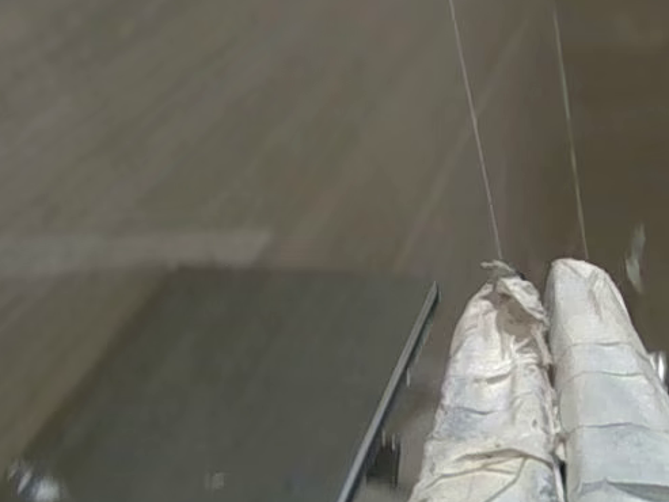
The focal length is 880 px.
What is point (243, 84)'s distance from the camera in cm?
39.3

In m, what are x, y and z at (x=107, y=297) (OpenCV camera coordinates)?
(-0.075, 0.017, 0.308)

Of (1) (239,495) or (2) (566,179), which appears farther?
(2) (566,179)

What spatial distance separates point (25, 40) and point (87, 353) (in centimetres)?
9.7

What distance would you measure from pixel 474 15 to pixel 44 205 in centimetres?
50.6

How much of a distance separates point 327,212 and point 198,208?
116 mm

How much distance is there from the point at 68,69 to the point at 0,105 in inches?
1.28

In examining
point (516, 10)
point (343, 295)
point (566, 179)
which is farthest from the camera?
point (566, 179)

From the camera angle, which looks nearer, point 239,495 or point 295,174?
point 239,495

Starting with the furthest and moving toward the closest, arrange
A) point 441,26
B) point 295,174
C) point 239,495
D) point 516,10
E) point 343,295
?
point 516,10 → point 441,26 → point 295,174 → point 343,295 → point 239,495

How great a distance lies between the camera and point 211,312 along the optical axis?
0.31 meters

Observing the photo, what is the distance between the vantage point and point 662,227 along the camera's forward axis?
1.11 metres

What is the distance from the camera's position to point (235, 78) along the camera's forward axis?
38.9cm

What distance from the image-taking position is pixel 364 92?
0.51 metres

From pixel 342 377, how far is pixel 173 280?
0.09 metres

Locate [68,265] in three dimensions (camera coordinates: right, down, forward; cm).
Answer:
(-8.3, 0.5, 29.2)

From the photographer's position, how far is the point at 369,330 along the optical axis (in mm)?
289

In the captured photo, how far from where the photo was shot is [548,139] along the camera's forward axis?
0.97m

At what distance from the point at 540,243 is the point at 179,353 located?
68.5cm

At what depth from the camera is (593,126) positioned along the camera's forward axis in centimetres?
107.0

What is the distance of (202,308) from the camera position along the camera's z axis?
318mm

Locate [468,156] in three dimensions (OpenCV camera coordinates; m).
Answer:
(0.107, -0.074, 0.695)

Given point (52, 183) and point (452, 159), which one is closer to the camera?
point (52, 183)
